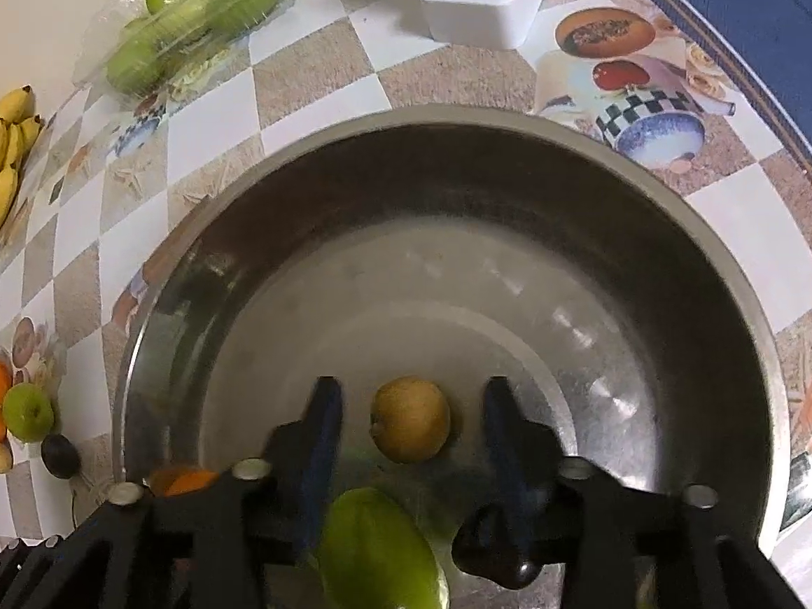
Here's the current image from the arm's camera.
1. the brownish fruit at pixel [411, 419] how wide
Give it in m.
About 0.025 meters
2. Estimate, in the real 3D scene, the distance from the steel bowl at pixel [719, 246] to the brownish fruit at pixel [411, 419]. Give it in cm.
About 10.2 centimeters
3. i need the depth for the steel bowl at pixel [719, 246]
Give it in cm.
About 9.7 centimeters
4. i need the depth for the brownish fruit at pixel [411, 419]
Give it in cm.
About 11.9 centimeters
